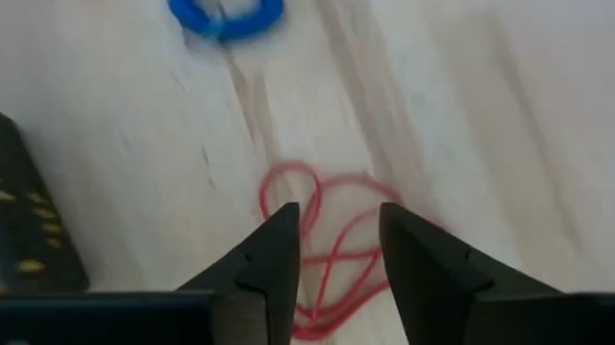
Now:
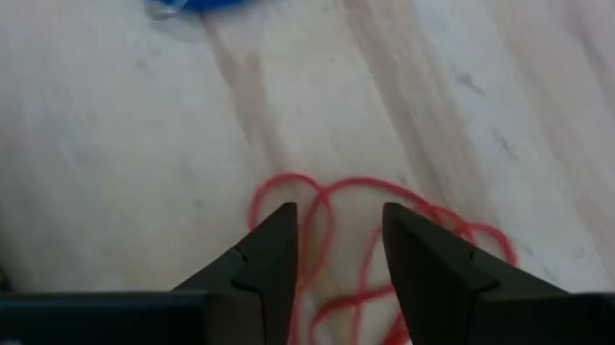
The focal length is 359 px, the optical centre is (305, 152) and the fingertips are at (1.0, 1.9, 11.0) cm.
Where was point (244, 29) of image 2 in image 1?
[254, 58]
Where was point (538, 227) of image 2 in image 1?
[470, 216]
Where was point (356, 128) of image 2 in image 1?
[333, 133]
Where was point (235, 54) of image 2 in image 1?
[246, 76]
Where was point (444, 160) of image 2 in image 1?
[399, 160]
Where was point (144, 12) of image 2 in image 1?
[182, 41]
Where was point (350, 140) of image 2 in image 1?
[328, 142]
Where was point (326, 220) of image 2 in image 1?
[307, 199]
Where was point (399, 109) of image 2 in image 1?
[366, 121]
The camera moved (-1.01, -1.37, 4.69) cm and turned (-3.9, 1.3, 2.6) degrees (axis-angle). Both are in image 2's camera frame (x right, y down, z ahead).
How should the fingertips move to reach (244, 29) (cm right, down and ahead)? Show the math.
In image 1: (254, 58)
Lens distortion: small
Without the rotation = (254, 58) rotated by (3.9, -1.3, -2.6) degrees = (240, 34)
Disparity in y = 34 - 29 = 5 px, too small to triangulate
Depth by eye ≈ 14.6 cm
Right of the camera = (x - centre x) * depth / focal length = (244 - 305) * 14.6 / 359 = -2.5 cm
Down from the camera = (y - centre y) * depth / focal length = (29 - 152) * 14.6 / 359 = -5.0 cm
Offset = (right, down, depth) - fingertips = (-2.5, -5.0, 14.6) - (1.0, 1.9, 11.0) = (-3.5, -6.9, 3.6) cm
Between the fingers? no
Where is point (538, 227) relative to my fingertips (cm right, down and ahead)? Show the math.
In image 1: (470, 216)
Lens distortion: small
Without the rotation = (470, 216) rotated by (3.9, -1.3, -2.6) degrees = (461, 183)
Disparity in x = 461 - 538 = -77 px
Pixels from centre = 461 - 305 = 156 px
Depth = (focal length * move right - pixels from centre * move ahead) / disparity = (359 * (-1.01) - 156 * 4.69) / (-77) = (-362.59 - 731.64) / (-77) = -1094.23 / (-77) = 14.2 cm
Right of the camera = (x - centre x) * depth / focal length = (538 - 305) * 14.2 / 359 = 9.2 cm
Down from the camera = (y - centre y) * depth / focal length = (227 - 152) * 14.2 / 359 = 3.0 cm
Offset = (right, down, depth) - fingertips = (9.2, 3.0, 14.2) - (1.0, 1.9, 11.0) = (8.2, 1.1, 3.2) cm
Between the fingers? no
